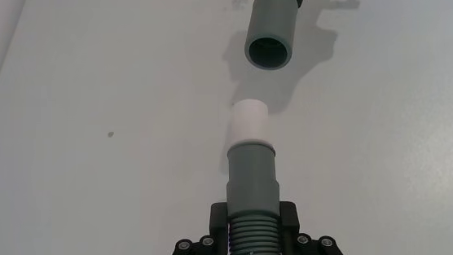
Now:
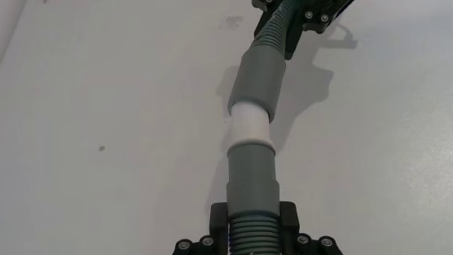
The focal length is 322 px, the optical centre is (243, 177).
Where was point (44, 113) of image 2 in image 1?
[51, 101]
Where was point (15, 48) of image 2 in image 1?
[20, 36]
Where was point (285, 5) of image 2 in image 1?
out of view
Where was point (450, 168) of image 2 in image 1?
out of view
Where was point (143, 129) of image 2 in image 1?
[151, 114]
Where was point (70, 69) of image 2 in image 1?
[75, 56]
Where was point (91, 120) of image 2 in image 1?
[99, 106]
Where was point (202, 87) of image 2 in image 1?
[208, 71]
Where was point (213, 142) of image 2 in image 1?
[221, 126]
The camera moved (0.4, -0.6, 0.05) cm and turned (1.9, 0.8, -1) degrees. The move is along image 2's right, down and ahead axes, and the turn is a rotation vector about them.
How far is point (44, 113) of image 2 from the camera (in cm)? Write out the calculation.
In image 1: (51, 101)
Lens distortion: small
Corrected for the turn = (51, 101) rotated by (-1.9, -0.8, 1) degrees = (48, 108)
Parallax in y = 108 - 113 = -5 px, too small to triangulate
Estimated depth ≈ 33.0 cm
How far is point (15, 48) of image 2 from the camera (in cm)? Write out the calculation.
In image 1: (20, 36)
Lens distortion: small
Corrected for the turn = (20, 36) rotated by (-1.9, -0.8, 1) degrees = (19, 43)
Parallax in y = 43 - 48 = -5 px, too small to triangulate
Estimated depth ≈ 39.2 cm
